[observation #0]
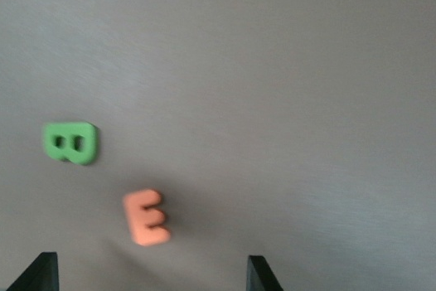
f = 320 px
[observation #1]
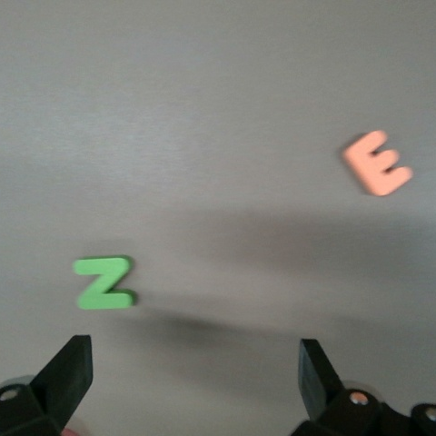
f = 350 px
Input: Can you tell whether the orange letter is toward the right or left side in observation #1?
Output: Right.
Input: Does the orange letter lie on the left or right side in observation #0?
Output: Left.
